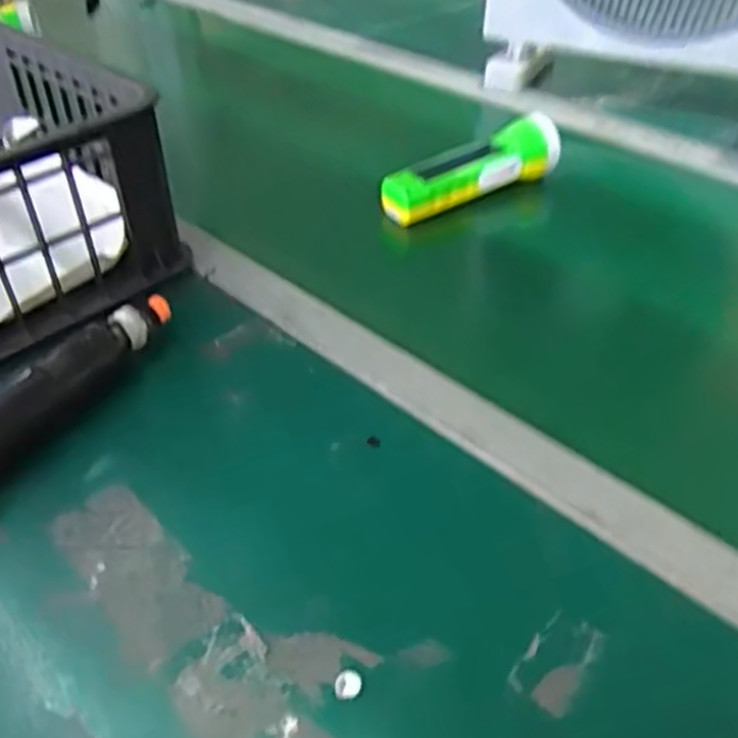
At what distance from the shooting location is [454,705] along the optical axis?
1.113ft

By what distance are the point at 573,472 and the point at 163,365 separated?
284mm

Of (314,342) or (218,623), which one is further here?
(314,342)

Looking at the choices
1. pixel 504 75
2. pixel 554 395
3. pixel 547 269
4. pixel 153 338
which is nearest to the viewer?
pixel 153 338

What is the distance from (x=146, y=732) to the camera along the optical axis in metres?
0.331

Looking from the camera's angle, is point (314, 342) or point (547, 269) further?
point (547, 269)

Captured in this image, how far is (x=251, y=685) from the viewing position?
1.141 feet

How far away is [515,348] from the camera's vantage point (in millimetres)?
1231

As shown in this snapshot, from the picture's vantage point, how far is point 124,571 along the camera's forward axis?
1.319ft

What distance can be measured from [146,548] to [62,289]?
0.801ft

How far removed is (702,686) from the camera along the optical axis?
1.136 ft

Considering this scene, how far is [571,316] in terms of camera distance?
116.5cm

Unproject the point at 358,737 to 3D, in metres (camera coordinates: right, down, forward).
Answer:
(-0.005, 0.164, 0.329)

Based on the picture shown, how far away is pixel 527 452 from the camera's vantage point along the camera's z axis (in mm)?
474

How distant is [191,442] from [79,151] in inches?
8.48

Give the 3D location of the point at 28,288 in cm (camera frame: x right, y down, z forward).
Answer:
(-24.1, -5.6, 54.0)

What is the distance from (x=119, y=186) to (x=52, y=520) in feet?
0.831

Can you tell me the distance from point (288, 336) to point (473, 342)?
2.346 ft

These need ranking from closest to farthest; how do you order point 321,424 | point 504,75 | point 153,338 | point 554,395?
point 321,424, point 153,338, point 504,75, point 554,395

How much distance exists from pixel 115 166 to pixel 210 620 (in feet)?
1.095

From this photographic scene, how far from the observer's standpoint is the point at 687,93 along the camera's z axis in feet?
2.995

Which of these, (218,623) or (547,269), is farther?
(547,269)

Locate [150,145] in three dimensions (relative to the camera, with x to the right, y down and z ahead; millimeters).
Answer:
(-151, -153, 539)
